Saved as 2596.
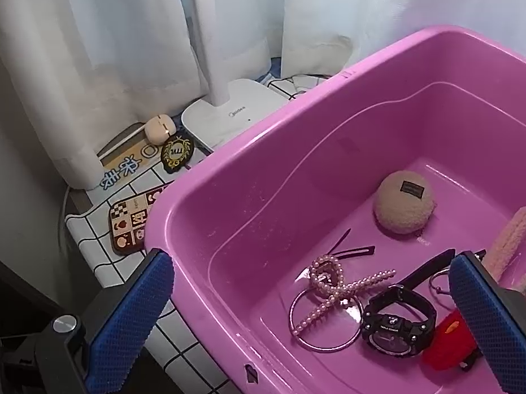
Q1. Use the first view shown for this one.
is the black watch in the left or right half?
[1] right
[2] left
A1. 1

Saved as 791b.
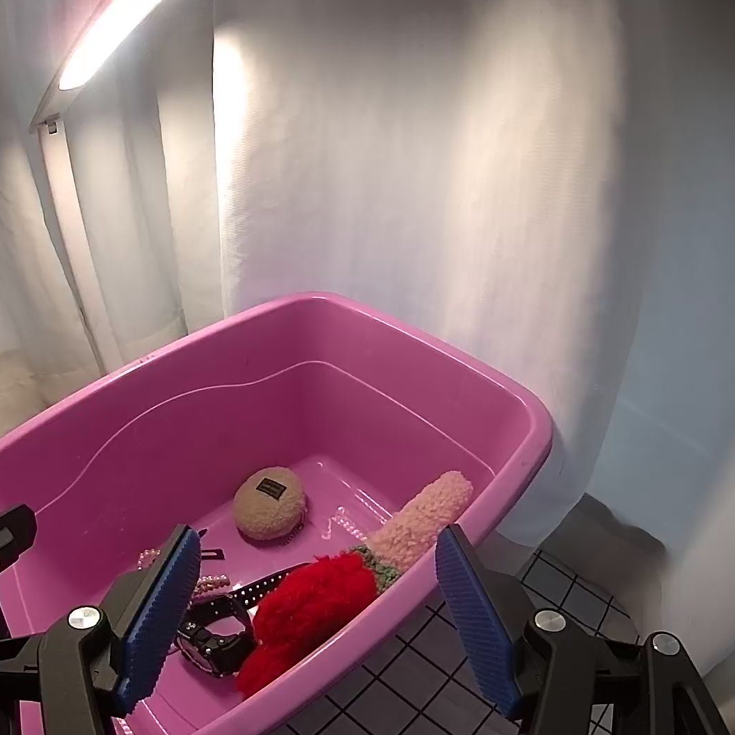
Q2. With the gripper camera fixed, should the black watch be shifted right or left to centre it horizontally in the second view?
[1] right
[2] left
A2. 1

